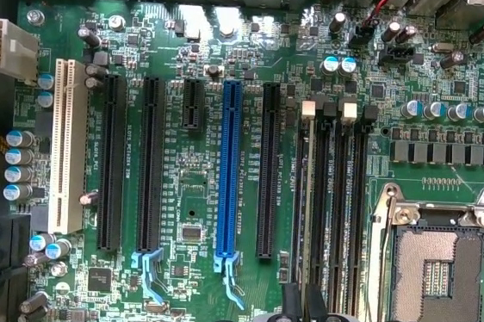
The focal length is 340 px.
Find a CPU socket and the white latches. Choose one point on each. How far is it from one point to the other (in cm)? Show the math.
CPU socket: pixel (439, 277), depth ≈ 18.6 cm
White latches: pixel (309, 109), depth ≈ 16.5 cm
Difference in the image plane ≈ 11.6 cm
Depth difference = 18.6 - 16.5 = 2.1 cm
Straight-line distance = √(difference in the image plane² + depth difference²) = √(11.6² + 2.1²) = 11.8 cm
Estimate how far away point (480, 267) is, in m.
0.186
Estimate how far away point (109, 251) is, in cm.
18.1
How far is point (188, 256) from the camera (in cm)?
18.2
